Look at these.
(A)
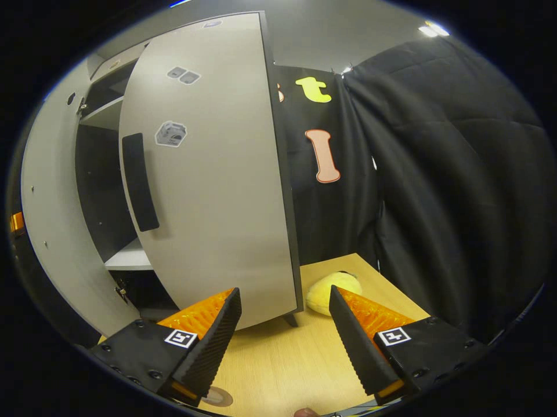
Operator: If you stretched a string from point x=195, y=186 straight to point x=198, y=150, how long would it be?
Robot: 62 mm
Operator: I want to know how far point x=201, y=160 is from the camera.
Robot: 249 mm
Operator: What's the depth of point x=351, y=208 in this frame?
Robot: 886 mm
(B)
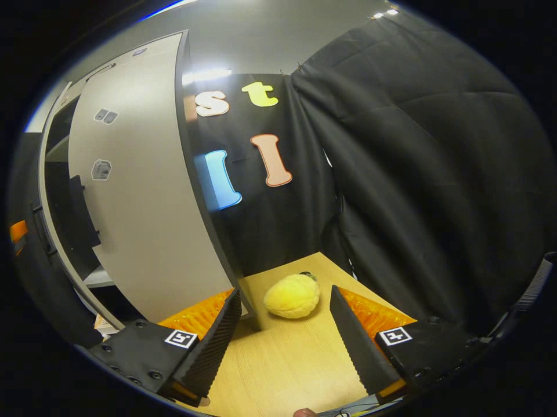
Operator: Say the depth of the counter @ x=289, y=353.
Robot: 344 mm
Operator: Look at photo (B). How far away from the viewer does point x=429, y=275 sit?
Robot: 501 mm
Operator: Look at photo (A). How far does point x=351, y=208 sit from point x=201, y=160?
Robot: 804 mm
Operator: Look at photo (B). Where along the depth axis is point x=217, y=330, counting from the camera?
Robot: 81 mm
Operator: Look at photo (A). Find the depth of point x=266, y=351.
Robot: 360 mm
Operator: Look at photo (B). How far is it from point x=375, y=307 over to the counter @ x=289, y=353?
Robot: 438 mm
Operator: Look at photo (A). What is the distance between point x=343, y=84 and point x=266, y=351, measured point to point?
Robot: 1543 mm
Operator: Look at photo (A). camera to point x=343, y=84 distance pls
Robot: 901 mm
